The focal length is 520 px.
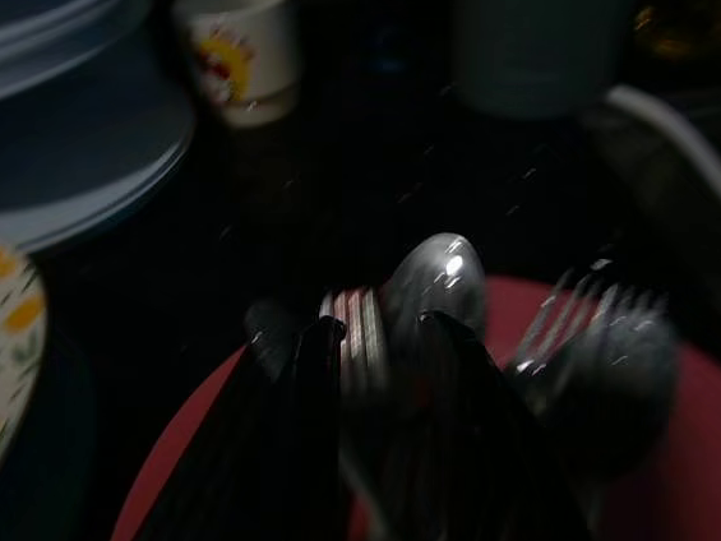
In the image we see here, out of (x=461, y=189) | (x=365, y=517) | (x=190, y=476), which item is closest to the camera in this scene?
(x=190, y=476)

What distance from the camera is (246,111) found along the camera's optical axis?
36.2 cm

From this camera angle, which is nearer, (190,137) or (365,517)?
(365,517)

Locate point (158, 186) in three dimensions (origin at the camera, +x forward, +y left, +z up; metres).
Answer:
(0.326, 0.128, 0.053)

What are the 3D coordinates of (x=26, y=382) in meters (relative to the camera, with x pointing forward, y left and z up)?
(0.149, 0.098, -0.033)

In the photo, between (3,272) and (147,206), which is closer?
(3,272)

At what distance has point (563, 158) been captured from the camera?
0.315 metres

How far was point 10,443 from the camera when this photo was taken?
0.136 meters

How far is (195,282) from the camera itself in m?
0.269

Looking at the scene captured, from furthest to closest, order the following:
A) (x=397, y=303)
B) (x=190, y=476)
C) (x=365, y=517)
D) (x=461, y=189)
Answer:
(x=461, y=189) > (x=397, y=303) > (x=365, y=517) > (x=190, y=476)

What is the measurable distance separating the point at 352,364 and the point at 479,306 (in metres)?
0.054

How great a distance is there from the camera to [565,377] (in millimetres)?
182

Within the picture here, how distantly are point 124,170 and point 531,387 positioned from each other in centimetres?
26.8

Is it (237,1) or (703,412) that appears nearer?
(703,412)

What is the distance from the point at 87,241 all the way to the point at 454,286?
0.222 metres

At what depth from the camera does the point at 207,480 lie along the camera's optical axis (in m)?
0.066

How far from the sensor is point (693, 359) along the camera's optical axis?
0.179m

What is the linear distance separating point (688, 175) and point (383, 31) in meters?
0.255

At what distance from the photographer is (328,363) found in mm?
89

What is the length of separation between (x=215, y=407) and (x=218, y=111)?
1.082 feet

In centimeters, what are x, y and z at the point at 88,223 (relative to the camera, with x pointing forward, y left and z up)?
(29.6, 15.7, 2.7)

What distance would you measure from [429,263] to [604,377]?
0.074 m

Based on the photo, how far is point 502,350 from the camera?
204mm
